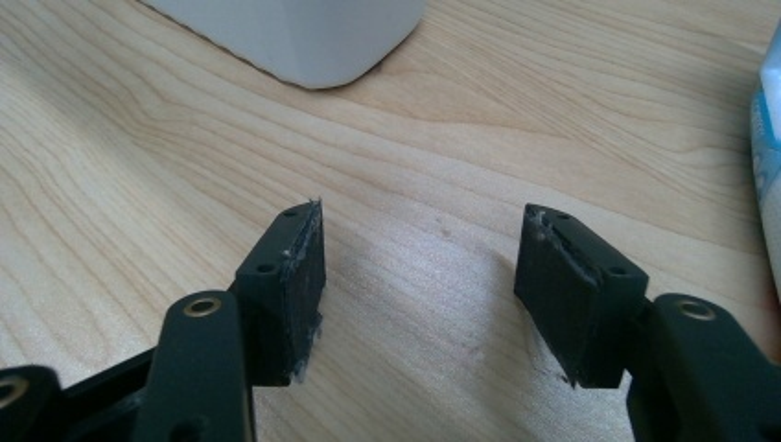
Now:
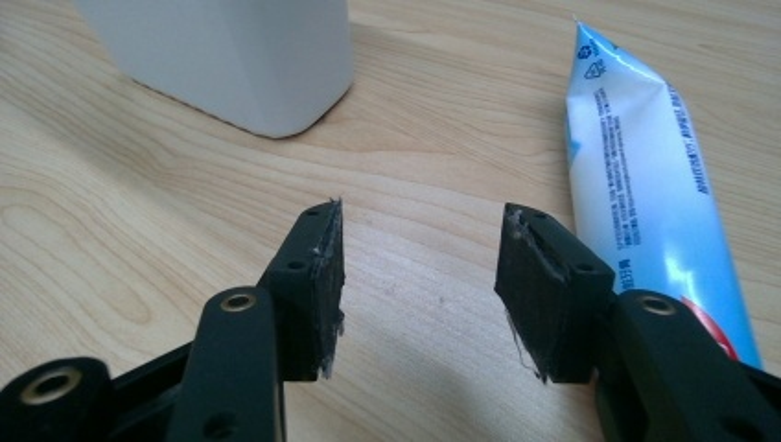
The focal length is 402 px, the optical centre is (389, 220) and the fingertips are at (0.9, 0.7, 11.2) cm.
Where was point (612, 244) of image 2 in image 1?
out of view
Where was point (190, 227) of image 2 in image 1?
[180, 213]
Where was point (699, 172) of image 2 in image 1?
out of view
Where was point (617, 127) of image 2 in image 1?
out of view
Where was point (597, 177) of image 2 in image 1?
out of view
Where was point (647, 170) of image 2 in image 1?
out of view
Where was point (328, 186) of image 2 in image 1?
[386, 170]
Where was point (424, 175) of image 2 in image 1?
[525, 167]
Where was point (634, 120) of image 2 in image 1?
out of view
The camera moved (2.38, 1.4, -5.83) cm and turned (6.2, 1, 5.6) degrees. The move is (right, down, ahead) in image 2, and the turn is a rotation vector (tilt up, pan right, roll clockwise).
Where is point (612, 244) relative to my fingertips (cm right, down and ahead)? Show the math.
Same point in image 1: out of view, so can't triangulate
Depth ≈ 13.0 cm
Right of the camera = (x − centre x) × depth / focal length = (612 − 389) × 13.0 / 402 = 7.2 cm
Down from the camera = (y − centre y) × depth / focal length = (244 − 220) × 13.0 / 402 = 0.8 cm
From the fingertips = (right, down, depth) − fingertips = (7.2, 0.8, 13.0) − (0.9, 0.7, 11.2) = (6.3, 0.1, 1.8) cm
Between the fingers? no
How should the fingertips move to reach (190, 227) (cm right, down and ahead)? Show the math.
Same point in image 1: (180, 213)
Lens distortion: small
Without the rotation = (180, 213) rotated by (-6.2, -1, -5.6) degrees = (172, 278)
Disparity in y = 278 − 227 = 51 px
Pixels from centre = 278 − 220 = 58 px
Depth = (focal length × move down − pixels from centre × move ahead) / disparity = (402 × 1.4 − 58 × (-5.83)) / 51 = (562.8 − (-338.14)) / 51 = 900.94 / 51 = 17.7 cm
Right of the camera = (x − centre x) × depth / focal length = (190 − 389) × 17.7 / 402 = -8.8 cm
Down from the camera = (y − centre y) × depth / focal length = (227 − 220) × 17.7 / 402 = 0.3 cm
From the fingertips = (right, down, depth) − fingertips = (-8.8, 0.3, 17.7) − (0.9, 0.7, 11.2) = (-9.7, -0.4, 6.5) cm
Between the fingers? no
